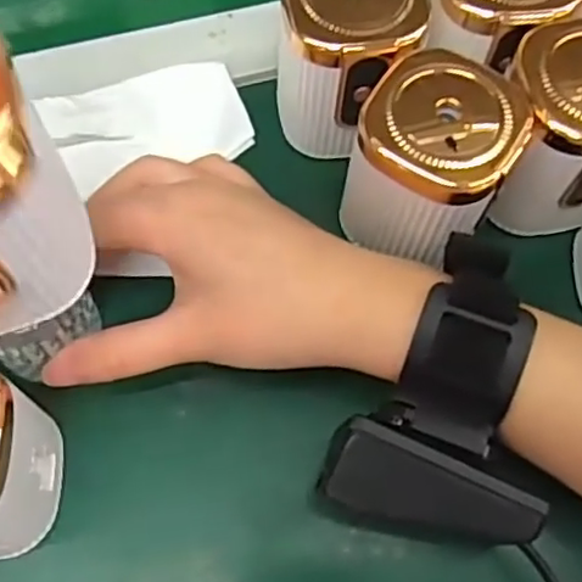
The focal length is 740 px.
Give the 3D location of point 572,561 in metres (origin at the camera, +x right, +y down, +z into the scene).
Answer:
(0.096, 0.092, 0.260)

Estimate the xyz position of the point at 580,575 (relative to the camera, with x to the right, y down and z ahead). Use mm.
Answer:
(98, 96, 259)

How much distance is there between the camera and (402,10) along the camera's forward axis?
0.895ft

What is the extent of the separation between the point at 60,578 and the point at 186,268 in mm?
116

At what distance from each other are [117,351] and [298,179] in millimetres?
118

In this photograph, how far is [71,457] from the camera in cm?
27.3

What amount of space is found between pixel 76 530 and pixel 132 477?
26 millimetres

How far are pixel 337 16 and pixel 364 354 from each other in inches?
4.96

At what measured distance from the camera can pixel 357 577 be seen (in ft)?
0.879

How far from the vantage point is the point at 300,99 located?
32.2cm

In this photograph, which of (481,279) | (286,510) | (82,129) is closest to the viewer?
(481,279)

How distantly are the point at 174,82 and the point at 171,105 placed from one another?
0.012 metres

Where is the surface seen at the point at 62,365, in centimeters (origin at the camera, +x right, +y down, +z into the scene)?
(-8.0, 2.6, 25.8)

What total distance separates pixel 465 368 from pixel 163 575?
12.7 centimetres

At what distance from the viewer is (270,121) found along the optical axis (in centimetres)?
33.0

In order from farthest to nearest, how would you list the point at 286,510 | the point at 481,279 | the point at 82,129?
1. the point at 82,129
2. the point at 286,510
3. the point at 481,279

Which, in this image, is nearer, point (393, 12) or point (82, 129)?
point (393, 12)

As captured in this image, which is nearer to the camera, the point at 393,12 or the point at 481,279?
the point at 481,279

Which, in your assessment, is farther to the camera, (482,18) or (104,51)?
(104,51)

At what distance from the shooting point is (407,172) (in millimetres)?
252

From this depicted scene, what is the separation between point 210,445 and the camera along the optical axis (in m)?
0.279

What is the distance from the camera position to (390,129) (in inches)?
9.84

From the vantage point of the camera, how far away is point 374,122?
0.251 m
